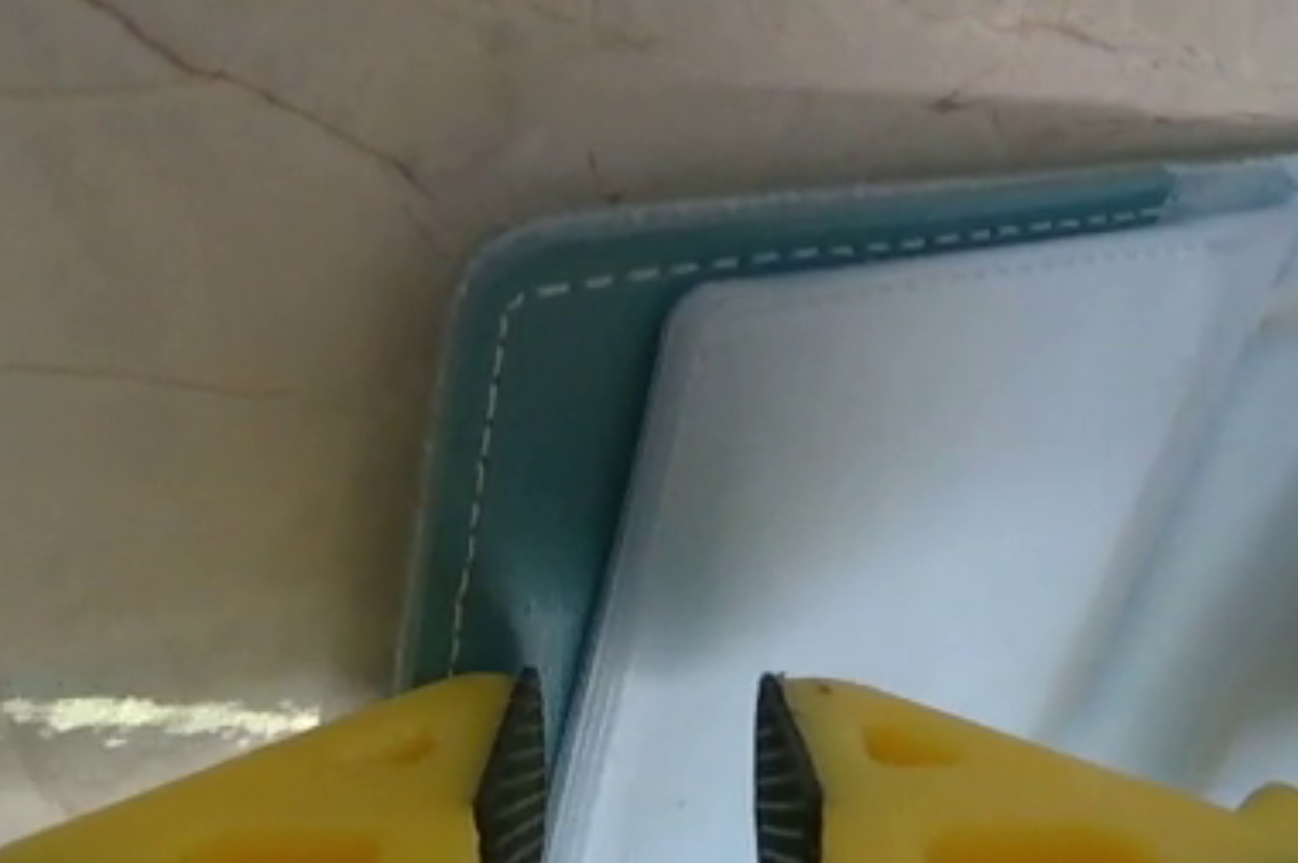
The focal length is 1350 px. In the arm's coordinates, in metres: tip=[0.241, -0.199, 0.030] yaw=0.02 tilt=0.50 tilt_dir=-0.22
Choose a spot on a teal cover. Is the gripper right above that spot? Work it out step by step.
Teal cover: at (542, 405)
Going straight down, the gripper lands at: (615, 688)
Gap right in the picture: about -0.004 m
Gap up in the picture: about 0.028 m
Picture right, in the arm's axes = (cos(yaw), sin(yaw)) = (cos(0.02), sin(0.02)) = (1.000, 0.020)
Picture up, in the arm's axes = (-sin(yaw), cos(yaw)) = (-0.020, 1.000)
Move = gap right * picture right + gap up * picture up = -0.004 * (1.000, 0.020) + 0.028 * (-0.020, 1.000) = (-0.005, 0.028) m
Goal = tip + move = (0.241, -0.199) + (-0.005, 0.028) = (0.236, -0.171) m
Length of the move = sqrt((-0.005)^2 + 0.028^2) = 0.028 m
Lined up (within 0.02 m)? 0.028 >= 0.02, so no
